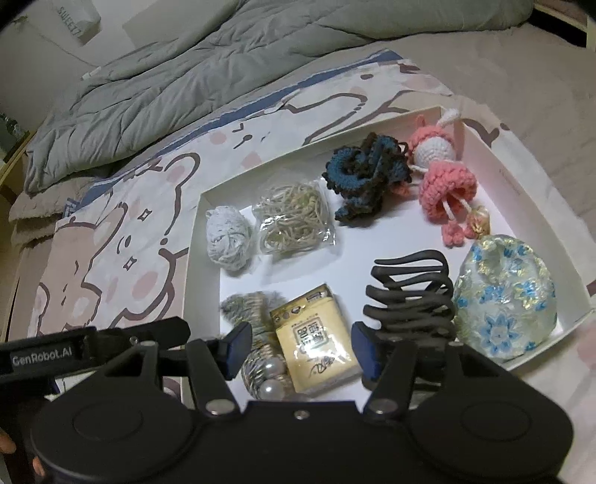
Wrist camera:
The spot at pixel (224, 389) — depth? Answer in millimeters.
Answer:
Its depth is about 63 millimeters.
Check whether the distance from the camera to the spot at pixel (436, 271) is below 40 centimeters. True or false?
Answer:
True.
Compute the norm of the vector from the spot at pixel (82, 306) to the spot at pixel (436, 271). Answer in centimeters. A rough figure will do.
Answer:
About 55 centimeters, straight-line.
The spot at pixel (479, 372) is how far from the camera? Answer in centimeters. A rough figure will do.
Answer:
The camera is 7 centimeters from the spot at pixel (479, 372).
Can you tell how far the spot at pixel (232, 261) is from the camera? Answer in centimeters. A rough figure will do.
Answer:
28 centimeters.
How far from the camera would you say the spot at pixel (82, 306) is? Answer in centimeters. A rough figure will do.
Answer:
Its depth is about 38 centimeters.
